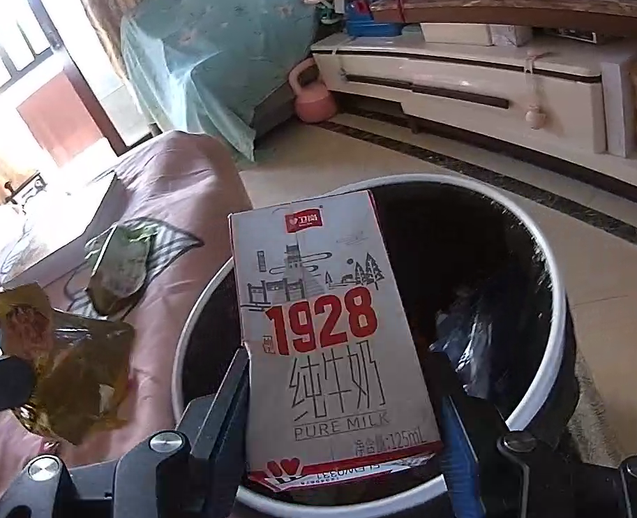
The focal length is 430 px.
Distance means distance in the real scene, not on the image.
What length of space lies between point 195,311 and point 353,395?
171 millimetres

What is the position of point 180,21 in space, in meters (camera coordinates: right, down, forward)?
(-0.623, -1.040, 1.623)

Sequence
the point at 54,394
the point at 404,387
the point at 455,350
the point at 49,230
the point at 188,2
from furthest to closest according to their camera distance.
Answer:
the point at 188,2 → the point at 49,230 → the point at 455,350 → the point at 54,394 → the point at 404,387

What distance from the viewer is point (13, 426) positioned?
0.281 metres

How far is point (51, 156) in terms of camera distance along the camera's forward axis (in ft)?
10.420

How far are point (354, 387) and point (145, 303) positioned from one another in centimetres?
25.2

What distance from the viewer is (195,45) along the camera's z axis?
5.067 feet

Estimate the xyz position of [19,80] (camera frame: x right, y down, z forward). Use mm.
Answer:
(-2620, -1515, 2820)

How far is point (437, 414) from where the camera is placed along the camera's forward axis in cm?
9.5

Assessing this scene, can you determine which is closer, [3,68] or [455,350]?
[455,350]

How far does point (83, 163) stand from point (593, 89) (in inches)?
137.53

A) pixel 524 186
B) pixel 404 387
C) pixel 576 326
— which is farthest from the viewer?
pixel 524 186

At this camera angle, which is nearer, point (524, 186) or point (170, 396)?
point (170, 396)

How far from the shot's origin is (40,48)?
9.324 ft

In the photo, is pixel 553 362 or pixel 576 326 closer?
pixel 553 362

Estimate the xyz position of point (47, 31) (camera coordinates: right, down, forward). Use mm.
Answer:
(-1600, -1305, 1870)

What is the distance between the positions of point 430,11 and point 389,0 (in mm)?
189

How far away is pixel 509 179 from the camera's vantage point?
1.003m

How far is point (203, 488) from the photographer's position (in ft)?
0.234

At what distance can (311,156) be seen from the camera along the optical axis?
1533mm

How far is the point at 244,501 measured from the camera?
14.9cm

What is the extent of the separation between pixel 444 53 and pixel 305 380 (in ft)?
3.627

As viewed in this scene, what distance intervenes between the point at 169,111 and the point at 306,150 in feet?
2.563
